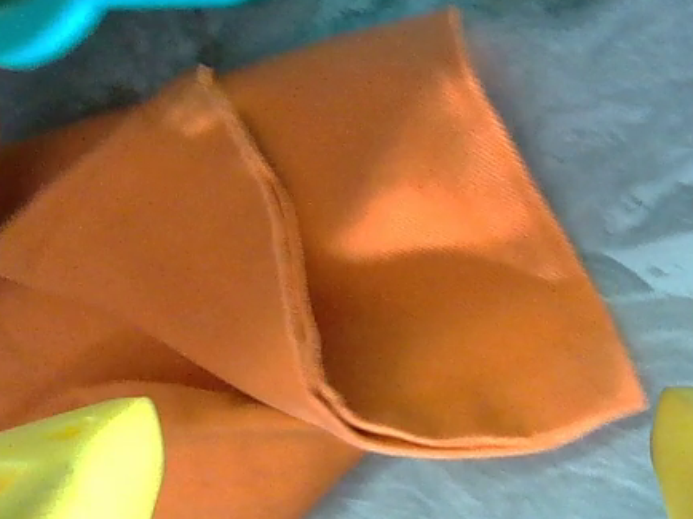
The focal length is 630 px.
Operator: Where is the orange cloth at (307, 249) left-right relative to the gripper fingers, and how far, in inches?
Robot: Left 1.2 in.
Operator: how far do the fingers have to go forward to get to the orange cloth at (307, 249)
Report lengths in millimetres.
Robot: Roughly 106 mm.
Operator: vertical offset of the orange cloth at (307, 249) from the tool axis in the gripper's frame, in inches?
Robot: Down 1.3 in.
